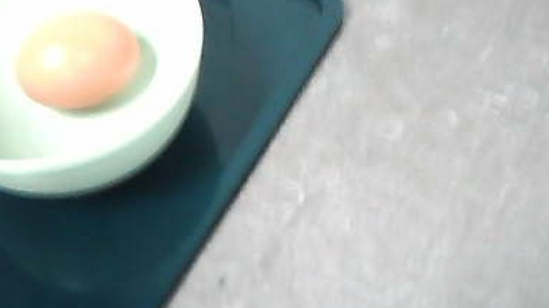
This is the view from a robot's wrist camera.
the egg at <78, 61> physical width:
58 millimetres
